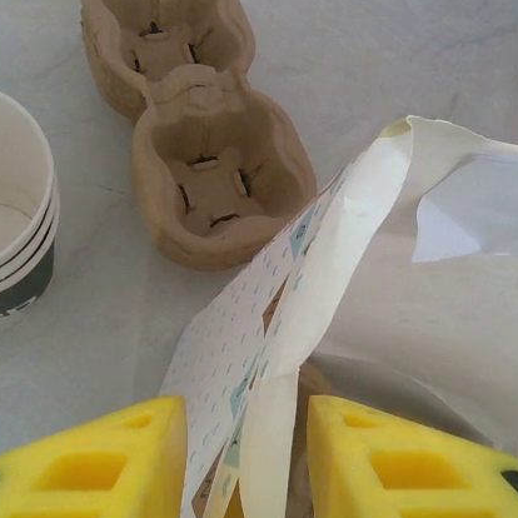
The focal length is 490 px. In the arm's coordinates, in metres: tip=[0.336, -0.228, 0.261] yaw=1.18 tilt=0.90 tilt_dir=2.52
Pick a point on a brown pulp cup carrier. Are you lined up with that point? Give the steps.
Brown pulp cup carrier: at (183, 110)
Where the gripper would land if lowered straight down: (248, 422)
Offset right in the image ≈ 0.005 m (measured parallel to the ground, though from here the point appears left of the landing spot)
Offset up in the image ≈ 0.188 m
Image right, in the arm's axes = (cos(yaw), sin(yaw)) = (cos(1.18), sin(1.18)) = (0.381, 0.925)
Image up, in the arm's axes = (-sin(yaw), cos(yaw)) = (-0.925, 0.381)
Move = offset right × image right + offset up × image up = 0.005 × (0.381, 0.925) + 0.188 × (-0.925, 0.381) = (-0.172, 0.076) m
New position = tip + move = (0.336, -0.228) + (-0.172, 0.076) = (0.164, -0.152) m
Length of the move = √((-0.172)² + 0.076²) = 0.188 m
Lined up (within 0.02 m)? 0.188 ≥ 0.02, so no
